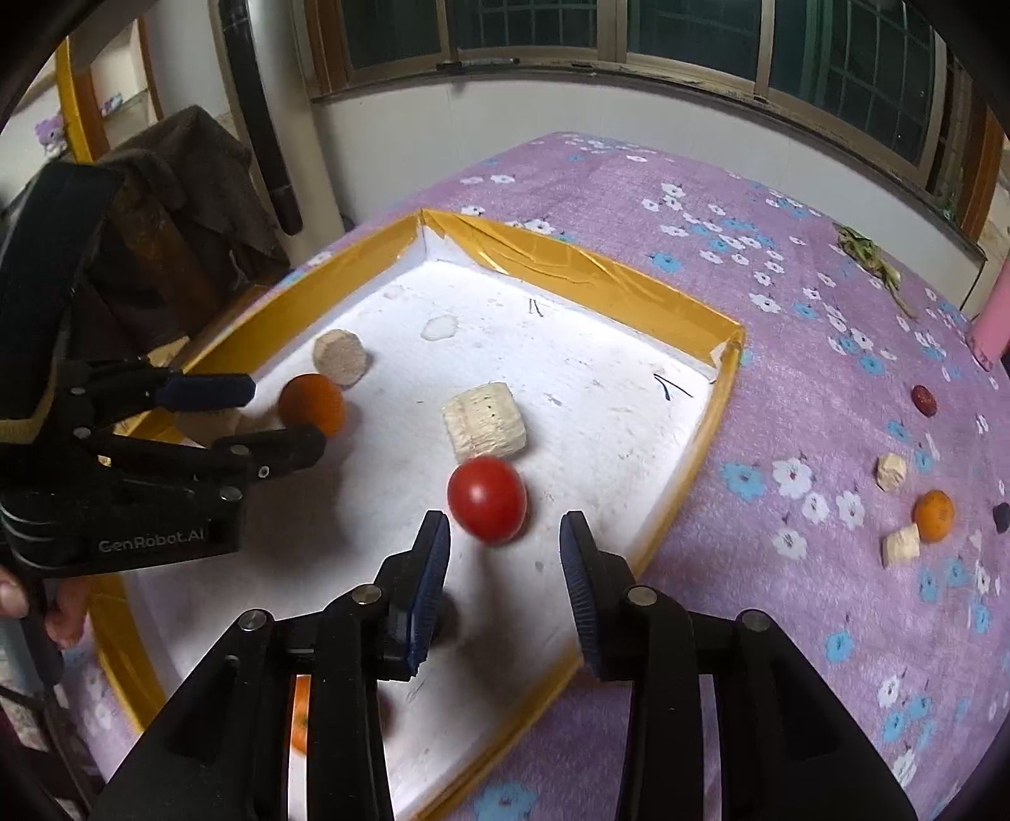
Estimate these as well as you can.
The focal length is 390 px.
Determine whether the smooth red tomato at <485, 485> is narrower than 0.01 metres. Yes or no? No
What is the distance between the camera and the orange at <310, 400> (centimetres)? 16 centimetres
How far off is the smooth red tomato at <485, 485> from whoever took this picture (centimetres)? 13 centimetres
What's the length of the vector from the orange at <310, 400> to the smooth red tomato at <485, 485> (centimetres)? 9 centimetres
